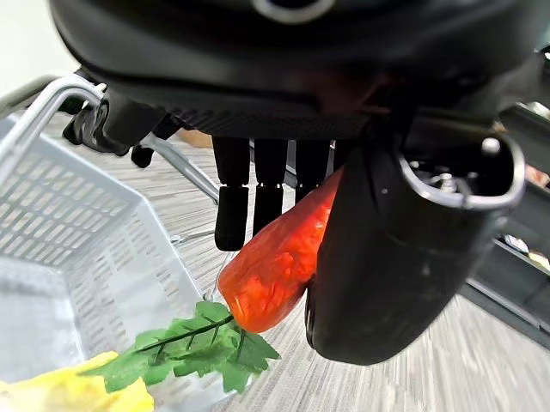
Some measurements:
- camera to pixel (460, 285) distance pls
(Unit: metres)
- Roughly 0.065 metres.
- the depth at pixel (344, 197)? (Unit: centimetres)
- Somewhere near 7.0 centimetres.
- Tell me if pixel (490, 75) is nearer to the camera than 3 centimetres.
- no
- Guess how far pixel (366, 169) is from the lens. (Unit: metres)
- Its depth is about 0.062 metres.
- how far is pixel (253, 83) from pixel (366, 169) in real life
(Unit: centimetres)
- Roughly 3.1 centimetres.
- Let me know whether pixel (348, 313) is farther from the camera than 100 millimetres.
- no
